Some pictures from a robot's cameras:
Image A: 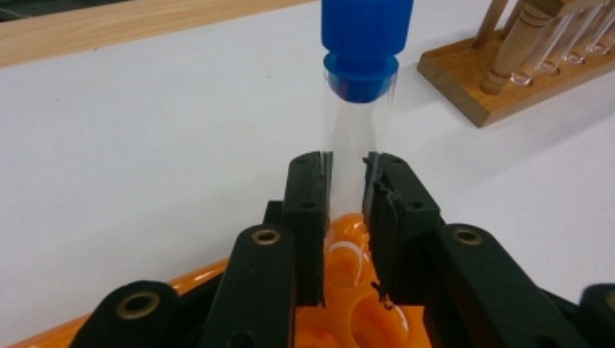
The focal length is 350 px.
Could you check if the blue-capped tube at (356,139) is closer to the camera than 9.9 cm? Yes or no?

yes

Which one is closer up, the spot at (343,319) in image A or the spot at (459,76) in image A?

the spot at (343,319) in image A

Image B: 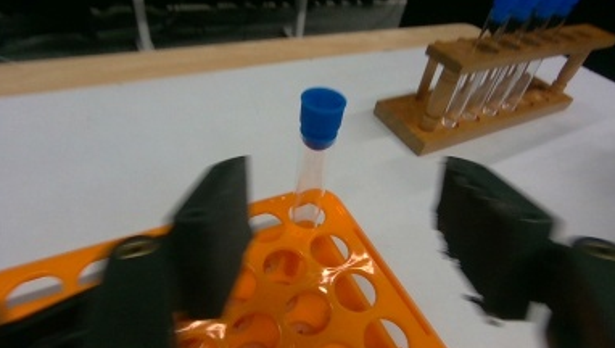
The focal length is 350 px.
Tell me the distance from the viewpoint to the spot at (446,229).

roughly 9.3 cm

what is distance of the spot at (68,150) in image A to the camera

roughly 19.8 cm

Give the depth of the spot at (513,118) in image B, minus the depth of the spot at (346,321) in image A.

24.1 cm

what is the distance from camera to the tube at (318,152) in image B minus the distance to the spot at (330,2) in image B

roughly -225.7 cm

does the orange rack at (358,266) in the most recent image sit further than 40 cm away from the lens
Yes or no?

no

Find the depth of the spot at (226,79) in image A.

roughly 24.1 cm

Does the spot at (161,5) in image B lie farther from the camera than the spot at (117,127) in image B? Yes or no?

yes

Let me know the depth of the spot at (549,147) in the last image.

roughly 33.7 cm

